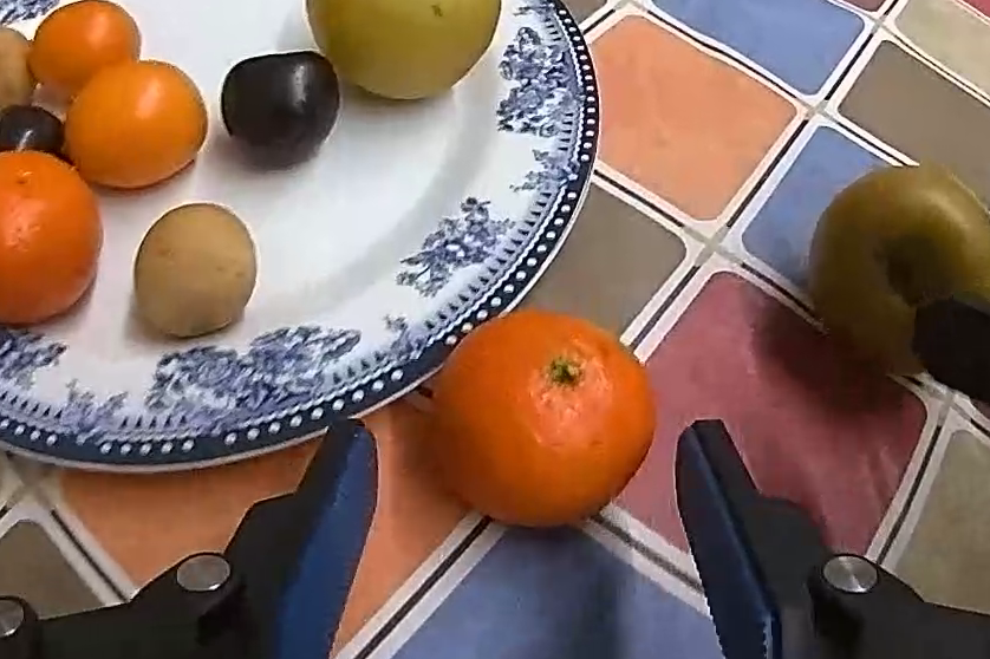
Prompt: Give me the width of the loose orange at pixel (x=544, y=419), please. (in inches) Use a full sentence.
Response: Side to side, the width of the loose orange at pixel (x=544, y=419) is about 1.5 in.

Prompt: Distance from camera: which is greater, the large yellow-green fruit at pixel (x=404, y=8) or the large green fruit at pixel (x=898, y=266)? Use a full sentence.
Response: Of the large yellow-green fruit at pixel (x=404, y=8) and the large green fruit at pixel (x=898, y=266), the one farther from the camera is the large yellow-green fruit.

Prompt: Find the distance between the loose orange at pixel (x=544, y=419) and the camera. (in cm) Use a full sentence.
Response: The distance from the camera to the loose orange at pixel (x=544, y=419) is 11.6 cm.

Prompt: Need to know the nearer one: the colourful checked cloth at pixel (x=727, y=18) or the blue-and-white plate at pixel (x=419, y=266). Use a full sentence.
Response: Of the colourful checked cloth at pixel (x=727, y=18) and the blue-and-white plate at pixel (x=419, y=266), the camera is closer to the blue-and-white plate.

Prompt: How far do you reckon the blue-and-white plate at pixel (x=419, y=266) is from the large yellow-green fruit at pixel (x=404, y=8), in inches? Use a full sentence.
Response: Measured in 3D, the distance from the blue-and-white plate at pixel (x=419, y=266) to the large yellow-green fruit at pixel (x=404, y=8) is 2.4 in.

